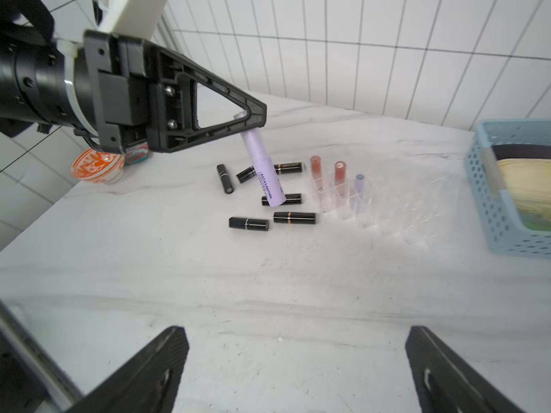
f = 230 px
The planar move that aligns the end effector with the lavender tube seen at [263, 165] is 33 mm left and 21 mm up.
The lateral correction needed for the organizer seen at [504, 241] is to the right.
Along the camera's viewing axis, the organizer seen at [504, 241] is 332 mm out.
Depth-wise, along the approach, the lavender tube seen at [263, 165] lies in front of the fingers by 152 mm.
